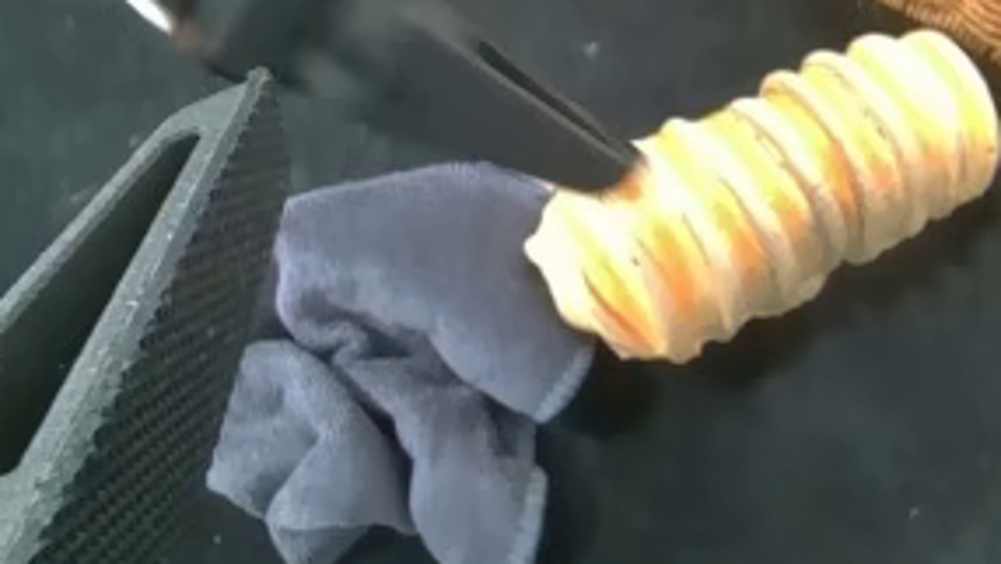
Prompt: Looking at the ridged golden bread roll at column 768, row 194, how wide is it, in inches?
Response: Roughly 2.2 in.

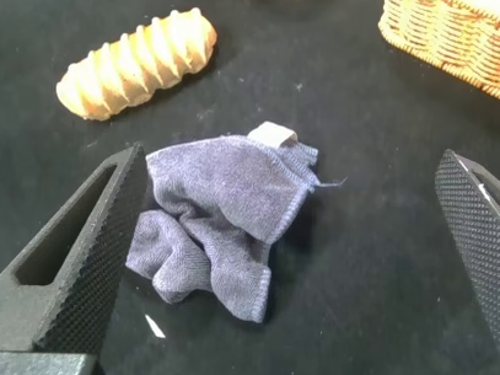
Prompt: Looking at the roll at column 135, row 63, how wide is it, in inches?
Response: Roughly 2.3 in.

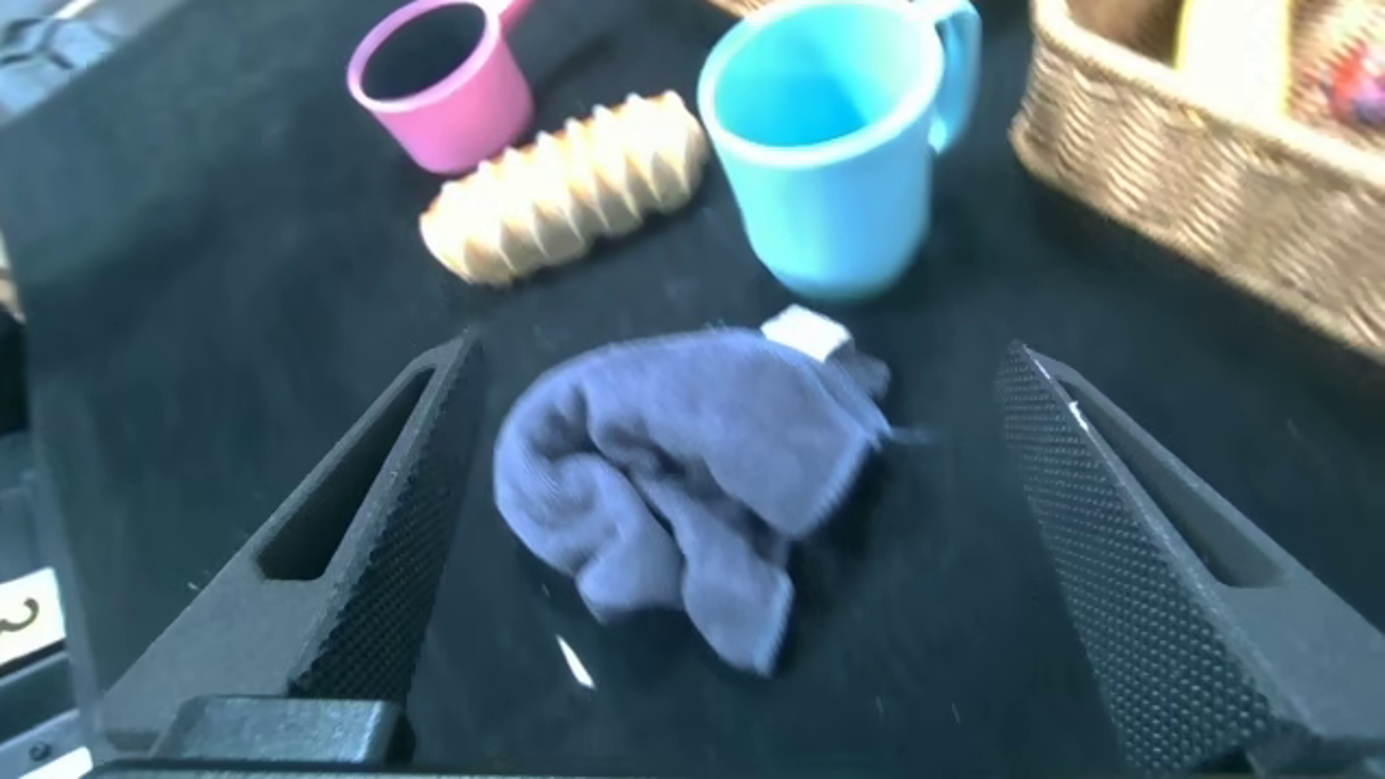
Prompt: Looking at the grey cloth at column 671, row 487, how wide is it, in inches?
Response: Roughly 4.7 in.

